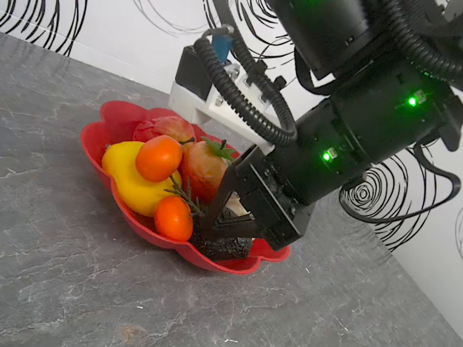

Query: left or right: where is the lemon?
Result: Left
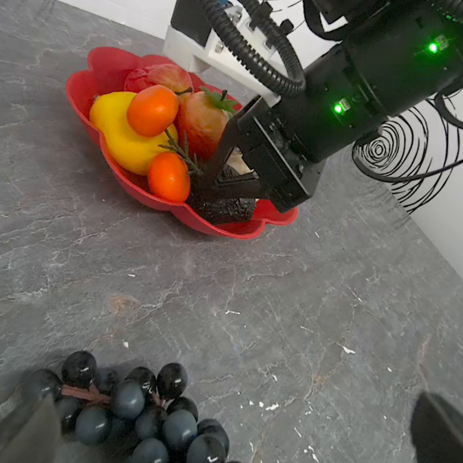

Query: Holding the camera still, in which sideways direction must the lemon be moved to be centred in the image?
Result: Right
